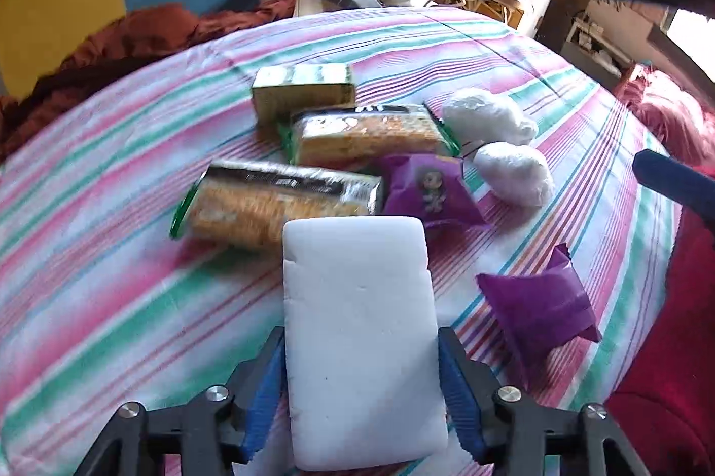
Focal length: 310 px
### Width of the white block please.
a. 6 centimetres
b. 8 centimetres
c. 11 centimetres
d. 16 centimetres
a

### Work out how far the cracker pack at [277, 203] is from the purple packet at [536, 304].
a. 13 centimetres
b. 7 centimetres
a

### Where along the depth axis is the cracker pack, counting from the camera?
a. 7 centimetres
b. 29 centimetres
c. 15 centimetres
c

